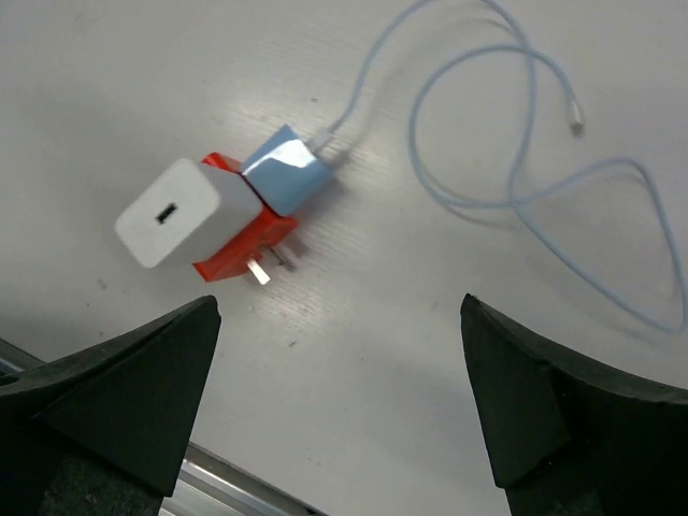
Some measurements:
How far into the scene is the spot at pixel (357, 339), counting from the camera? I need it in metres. 0.309
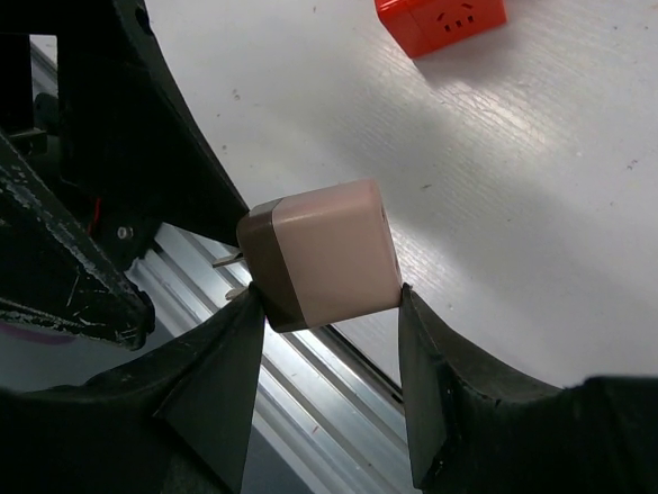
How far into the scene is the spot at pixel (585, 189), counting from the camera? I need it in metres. 0.229
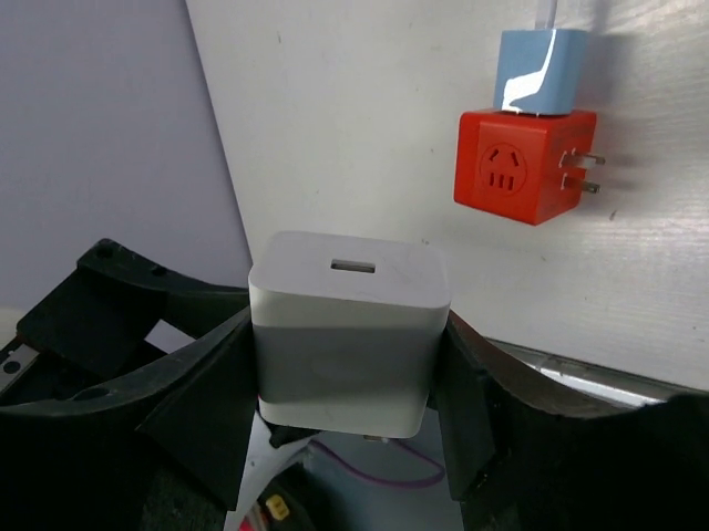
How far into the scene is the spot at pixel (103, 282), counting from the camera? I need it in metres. 0.226
